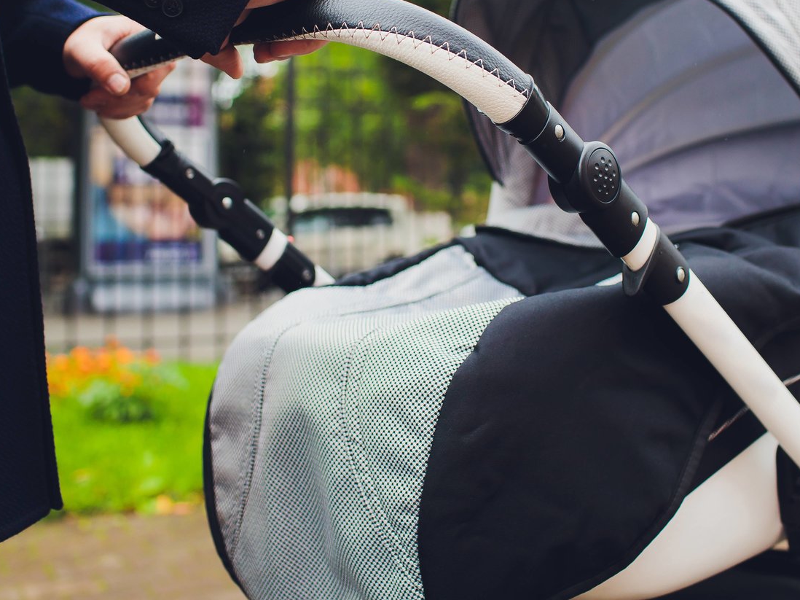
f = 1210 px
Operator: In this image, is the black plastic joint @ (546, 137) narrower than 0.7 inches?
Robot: no
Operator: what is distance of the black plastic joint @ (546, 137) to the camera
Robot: 43.1 inches
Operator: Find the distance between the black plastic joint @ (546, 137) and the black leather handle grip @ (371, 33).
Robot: 7.3 inches
